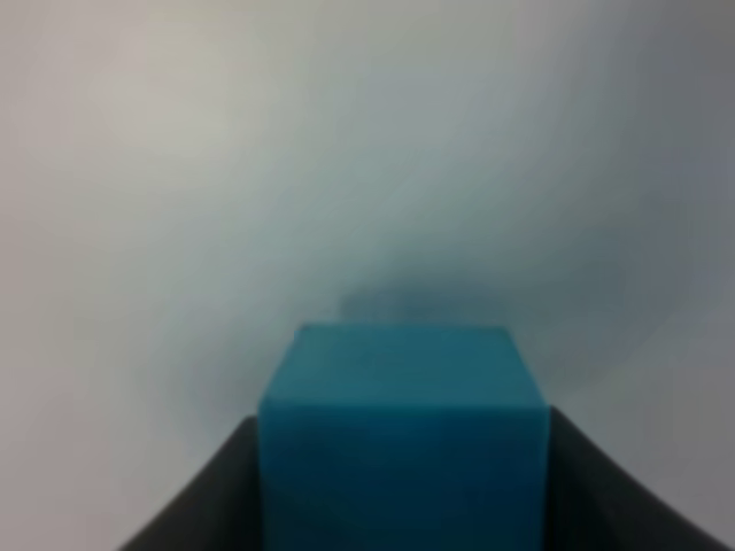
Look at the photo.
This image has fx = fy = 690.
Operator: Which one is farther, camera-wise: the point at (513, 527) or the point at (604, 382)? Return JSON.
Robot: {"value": "point at (604, 382)"}
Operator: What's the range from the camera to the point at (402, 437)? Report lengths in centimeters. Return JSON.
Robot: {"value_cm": 10.4}
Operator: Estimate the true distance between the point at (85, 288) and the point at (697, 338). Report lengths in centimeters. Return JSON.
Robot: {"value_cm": 13.1}
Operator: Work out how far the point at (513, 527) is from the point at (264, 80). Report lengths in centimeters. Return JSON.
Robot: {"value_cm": 9.3}
